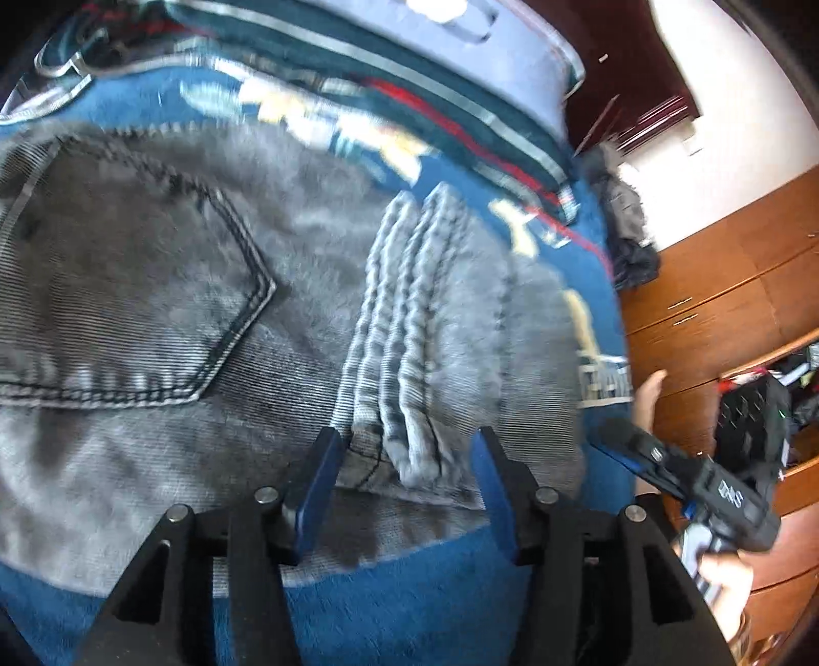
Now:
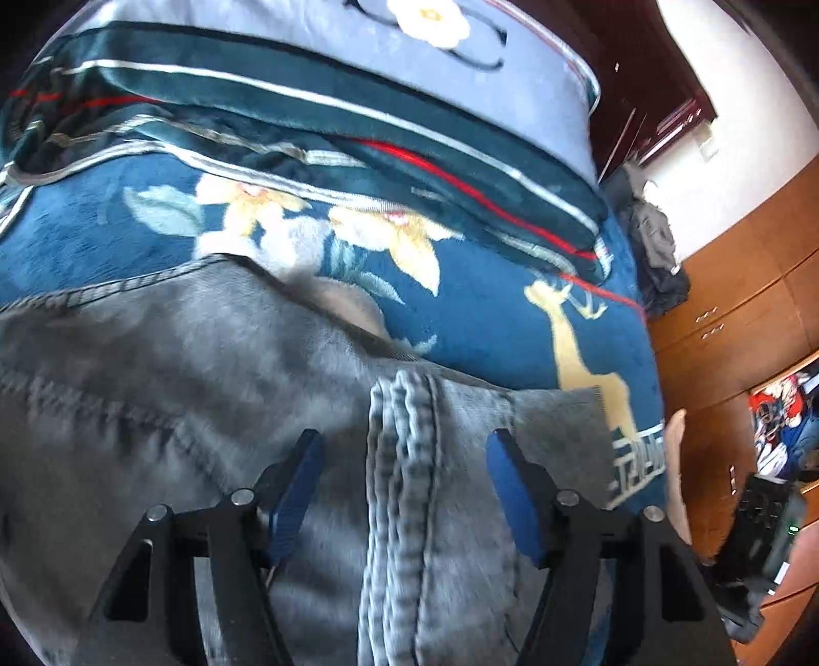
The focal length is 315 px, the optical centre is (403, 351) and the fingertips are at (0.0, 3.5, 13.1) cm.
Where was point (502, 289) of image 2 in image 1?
[471, 199]
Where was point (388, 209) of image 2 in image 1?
[383, 123]
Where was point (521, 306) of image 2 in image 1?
[486, 215]
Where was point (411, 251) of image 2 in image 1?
[398, 153]
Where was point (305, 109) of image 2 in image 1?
[324, 54]
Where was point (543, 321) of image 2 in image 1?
[503, 227]
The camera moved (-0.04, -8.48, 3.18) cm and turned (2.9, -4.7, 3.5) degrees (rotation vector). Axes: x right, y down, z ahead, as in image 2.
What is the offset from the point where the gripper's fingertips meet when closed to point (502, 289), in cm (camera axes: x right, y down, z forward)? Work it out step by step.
Match in image 1: (471, 199)
Lens distortion: too large to triangulate
Estimated depth ≈ 22.6 cm
Right of the camera ≈ 7.4 cm
Down from the camera ≈ -4.7 cm
From the fingertips = (right, down, depth) − fingertips = (7.4, -4.7, 22.6) − (0.0, 3.5, 13.1) = (7.4, -8.2, 9.5) cm
Between the fingers? no
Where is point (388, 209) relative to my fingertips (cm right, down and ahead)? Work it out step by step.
Match in image 1: (383, 123)
Lens distortion: too large to triangulate
Estimated depth ≈ 20.2 cm
Right of the camera ≈ -1.1 cm
Down from the camera ≈ -9.9 cm
From the fingertips = (right, down, depth) − fingertips = (-1.1, -9.9, 20.2) − (0.0, 3.5, 13.1) = (-1.1, -13.4, 7.1) cm
Between the fingers? no
